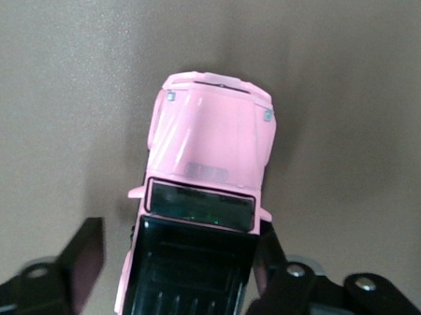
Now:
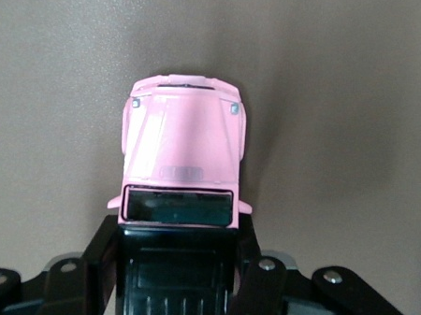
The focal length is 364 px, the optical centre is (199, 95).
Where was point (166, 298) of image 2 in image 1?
moved
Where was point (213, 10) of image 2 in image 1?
[154, 78]
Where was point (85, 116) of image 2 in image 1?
[26, 175]
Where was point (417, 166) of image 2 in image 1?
[353, 236]
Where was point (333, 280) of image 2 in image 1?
on the gripper
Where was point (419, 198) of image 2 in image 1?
[354, 267]
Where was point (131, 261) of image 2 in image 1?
moved
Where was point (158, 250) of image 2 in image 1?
moved
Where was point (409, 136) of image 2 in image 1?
[345, 207]
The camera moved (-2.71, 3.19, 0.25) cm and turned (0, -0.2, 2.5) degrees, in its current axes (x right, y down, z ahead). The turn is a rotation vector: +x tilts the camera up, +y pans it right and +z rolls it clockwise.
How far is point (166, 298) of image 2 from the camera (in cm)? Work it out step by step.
Match in image 1: it moved, so can't triangulate
Depth by eye ≈ 12.7 cm
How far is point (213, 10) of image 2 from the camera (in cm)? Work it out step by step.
Match in image 1: (154, 78)
Lens distortion: small
With the camera's turn undone = (154, 78) rotated by (0, 0.2, -2.5) degrees = (155, 80)
Parallax in y = 80 - 10 = 70 px
Pixels from centre = 80 - 95 = -15 px
Depth = (focal length * move down - pixels from centre * move ahead) / parallax = (364 * 3.19 - (-15) * 0.25) / 70 = (1161.16 - (-3.75)) / 70 = 1164.91 / 70 = 16.6 cm
